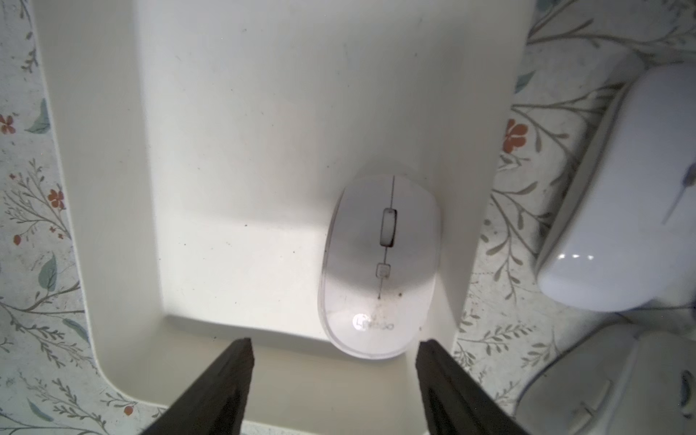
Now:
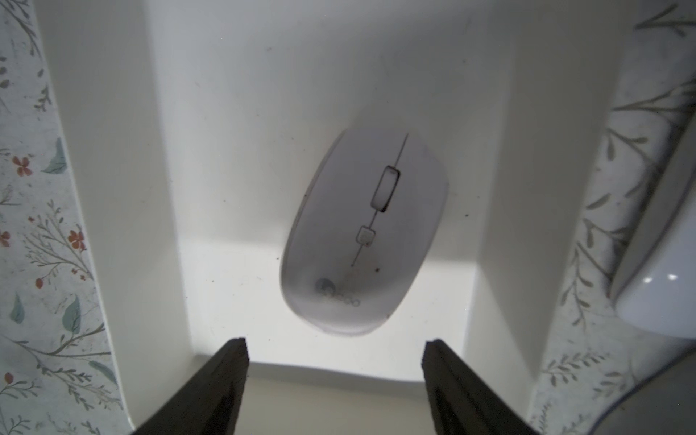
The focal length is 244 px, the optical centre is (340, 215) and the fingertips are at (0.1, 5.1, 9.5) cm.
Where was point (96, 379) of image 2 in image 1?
[69, 337]
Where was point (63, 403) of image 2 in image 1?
[35, 360]
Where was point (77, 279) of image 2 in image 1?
[54, 237]
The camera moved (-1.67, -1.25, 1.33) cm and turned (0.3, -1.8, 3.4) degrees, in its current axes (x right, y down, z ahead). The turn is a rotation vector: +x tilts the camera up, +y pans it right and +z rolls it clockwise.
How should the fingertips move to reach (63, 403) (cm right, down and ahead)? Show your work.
Match in image 1: (35, 360)
Lens distortion: small, but non-square pixels can throw off triangulation
Depth ≈ 19.1 cm
Right of the camera ≈ -21.8 cm
Down from the camera ≈ 13.8 cm
Offset = (right, down, depth) - fingertips = (-21.8, 13.8, 19.1) - (0.1, 5.1, 9.5) = (-21.9, 8.7, 9.6) cm
Between the fingers? no
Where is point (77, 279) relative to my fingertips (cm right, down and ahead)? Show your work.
Match in image 1: (54, 237)
Lens distortion: small, but non-square pixels can throw off triangulation
Depth ≈ 16.0 cm
Right of the camera ≈ -17.4 cm
Down from the camera ≈ 4.0 cm
Offset = (right, down, depth) - fingertips = (-17.4, 4.0, 16.0) - (0.1, 5.1, 9.5) = (-17.5, -1.1, 6.5) cm
Between the fingers? no
